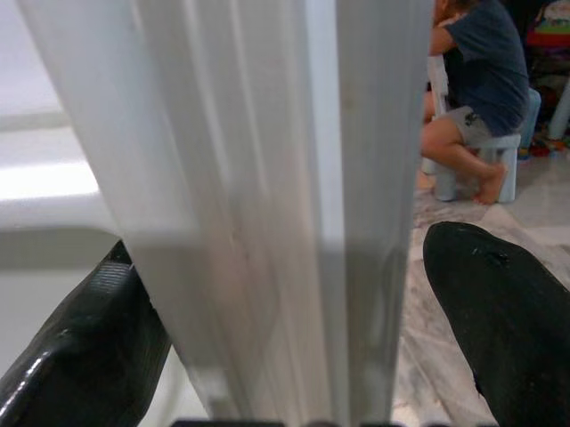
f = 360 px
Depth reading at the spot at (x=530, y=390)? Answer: 6.2 cm.
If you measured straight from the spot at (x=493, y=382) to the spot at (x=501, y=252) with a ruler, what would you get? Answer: 2.6 cm.
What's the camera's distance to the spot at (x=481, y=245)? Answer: 7.9 cm.
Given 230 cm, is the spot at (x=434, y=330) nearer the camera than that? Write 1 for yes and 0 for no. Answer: 1
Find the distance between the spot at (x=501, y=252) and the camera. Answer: 7.4 cm.
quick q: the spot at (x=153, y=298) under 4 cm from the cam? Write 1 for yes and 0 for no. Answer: 0
